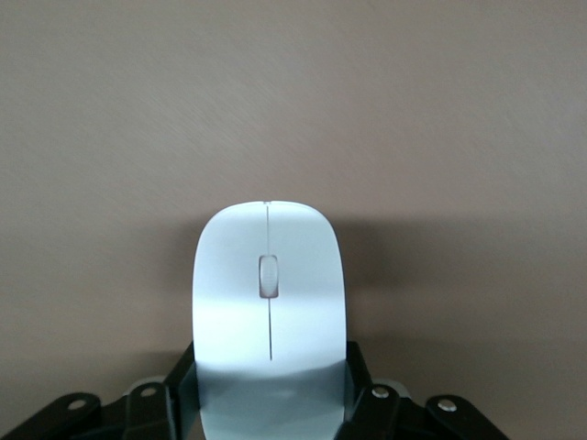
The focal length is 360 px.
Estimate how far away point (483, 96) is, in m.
0.154
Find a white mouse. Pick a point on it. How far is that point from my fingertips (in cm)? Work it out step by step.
Where the fingertips would meet: at (274, 358), depth ≈ 16.4 cm
White mouse: at (270, 318), depth ≈ 13.0 cm
Forward = object depth - fingertip depth = 13.0 - 16.4 = -3.4 cm
Right of the fingertips ≈ 0.1 cm
Down from the fingertips ≈ -2.8 cm
Straight-line distance = sqrt(forward^2 + right^2 + down^2) = sqrt((-3.4)^2 + 0.1^2 + (-2.8)^2) = 4.4 cm
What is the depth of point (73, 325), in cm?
15.5
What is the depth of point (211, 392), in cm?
12.9
